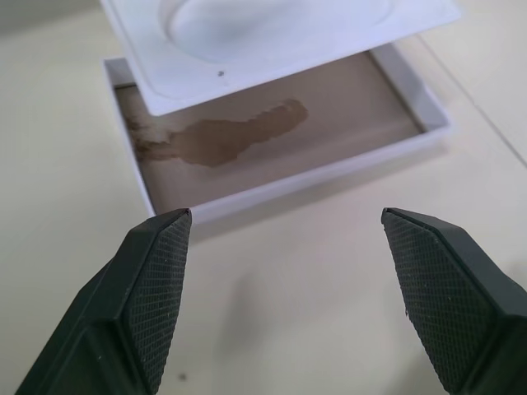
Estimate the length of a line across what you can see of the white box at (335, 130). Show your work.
Physical span ≈ 20.0 cm
Opposite edges: (123, 142), (451, 125)
Span in the image = sqrt((451 - 123)^2 + (142 - 125)^2) = 328 px
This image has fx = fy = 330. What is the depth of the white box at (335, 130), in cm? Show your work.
Distance = focal length * physical span / span in the image = 330 * 20.0 / 328 = 20.1 cm
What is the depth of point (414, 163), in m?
0.194
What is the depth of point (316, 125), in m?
0.203
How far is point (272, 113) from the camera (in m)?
0.202
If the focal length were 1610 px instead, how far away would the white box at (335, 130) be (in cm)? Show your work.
Distance = focal length * physical span / span in the image = 1610 * 20.0 / 328 = 98.2 cm
